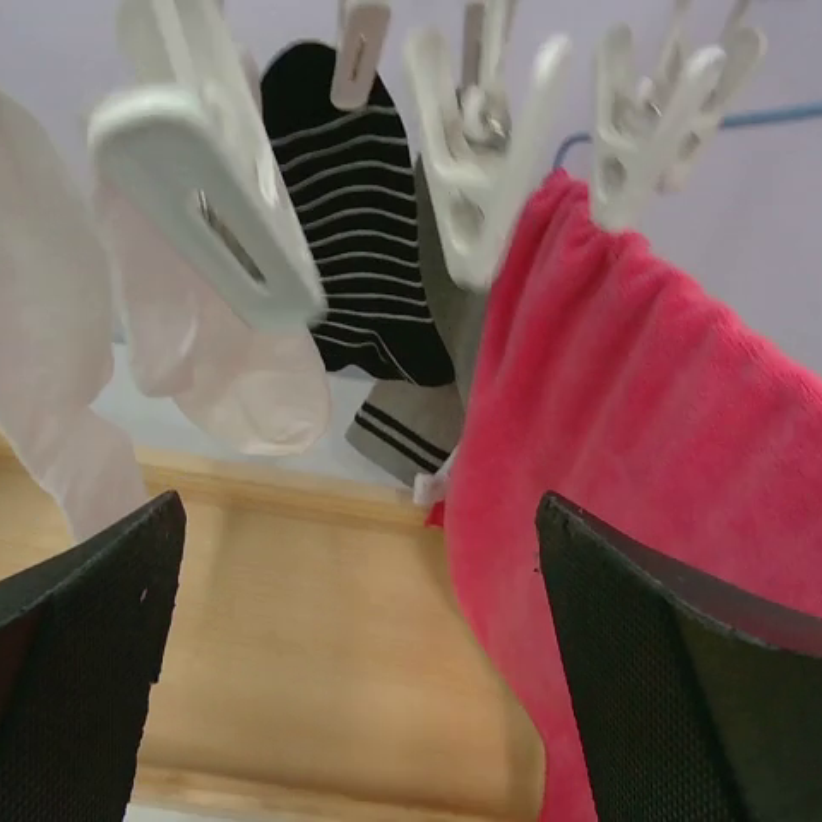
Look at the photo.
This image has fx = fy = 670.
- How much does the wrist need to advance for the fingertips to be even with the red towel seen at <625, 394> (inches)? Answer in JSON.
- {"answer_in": 4}
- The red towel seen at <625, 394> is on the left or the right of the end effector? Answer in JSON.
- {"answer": "right"}
